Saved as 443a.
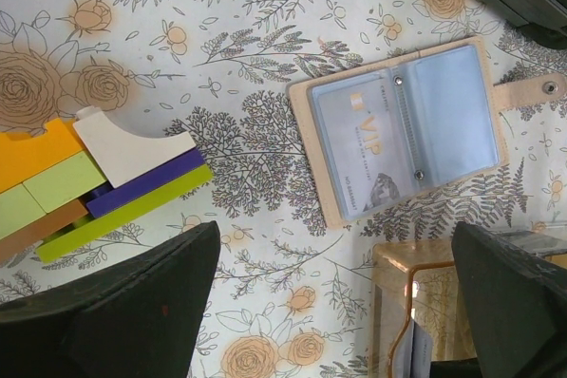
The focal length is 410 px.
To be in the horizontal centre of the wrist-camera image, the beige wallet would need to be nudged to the left.
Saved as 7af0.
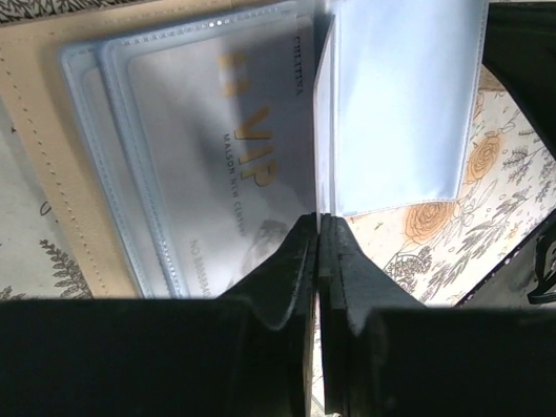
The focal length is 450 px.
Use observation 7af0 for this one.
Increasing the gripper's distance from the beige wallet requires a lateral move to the right.
